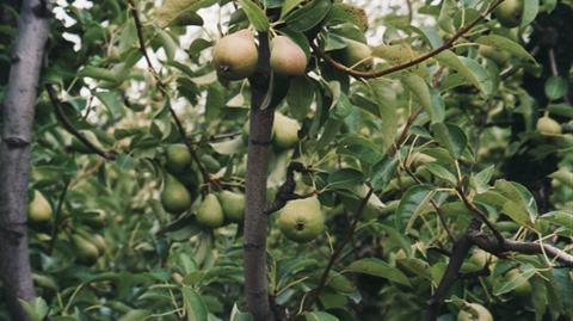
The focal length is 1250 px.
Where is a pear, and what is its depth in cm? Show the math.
Pixel: (235, 55)
Edges: (226, 78), (247, 30)
Span in the image = sqrt((247 - 226)**2 + (78 - 30)**2) = 52 px
Physical span ~ 6.7 cm
Distance from the camera = focal length * physical span / span in the image = 1250 * 6.7 / 52 = 161.1 cm
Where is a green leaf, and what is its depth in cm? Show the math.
Pixel: (379, 270)
Edges: (350, 264), (411, 284)
Span in the image = sqrt((411 - 350)**2 + (284 - 264)**2) = 64 px
Physical span ~ 10.0 cm
Distance from the camera = focal length * physical span / span in the image = 1250 * 10.0 / 64 = 195.3 cm
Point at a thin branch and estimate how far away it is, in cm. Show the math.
Pixel: (337, 253)
Edges: (306, 309), (373, 189)
Span in the image = sqrt((373 - 306)**2 + (309 - 189)**2) = 137 px
Physical span ~ 21.7 cm
Distance from the camera = focal length * physical span / span in the image = 1250 * 21.7 / 137 = 198.0 cm
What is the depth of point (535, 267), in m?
1.808
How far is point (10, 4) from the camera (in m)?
2.336
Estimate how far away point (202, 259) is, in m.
2.172
